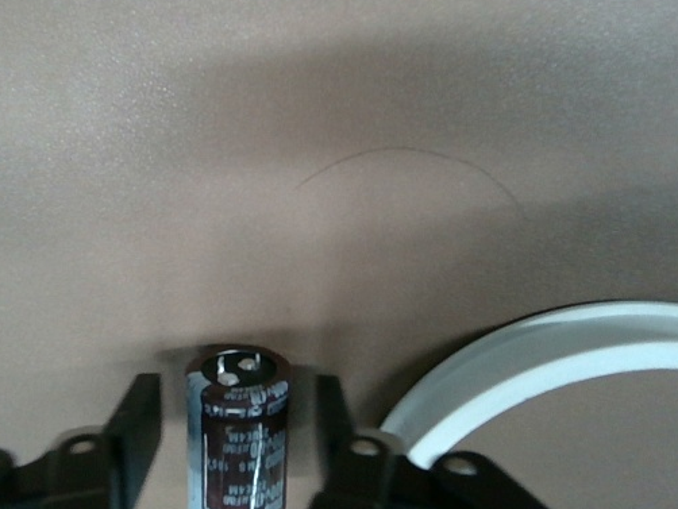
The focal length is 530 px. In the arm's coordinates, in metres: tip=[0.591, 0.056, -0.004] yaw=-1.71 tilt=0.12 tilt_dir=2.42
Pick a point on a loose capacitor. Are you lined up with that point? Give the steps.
Loose capacitor: at (239, 440)
Spot straight below the gripper: (236, 421)
Gap right in the image ~ 0.005 m
Gap up in the image ~ 0.010 m (measured in the arm's xy plane; from this camera angle, the point appears below the landing spot)
Image right, in the arm's axes = (cos(yaw), sin(yaw)) = (cos(-1.71), sin(-1.71)) = (-0.139, -0.990)
Image up, in the arm's axes = (-sin(yaw), cos(yaw)) = (0.990, -0.139)
Move = gap right * image right + gap up * image up = 0.005 * (-0.139, -0.990) + 0.010 * (0.990, -0.139) = (0.009, -0.006) m
New position = tip + move = (0.591, 0.056) + (0.009, -0.006) = (0.600, 0.050) m
Distance to move = sqrt(0.009**2 + (-0.006)**2) = 0.011 m
Lined up (within 0.02 m)? 0.011 < 0.02, so yes
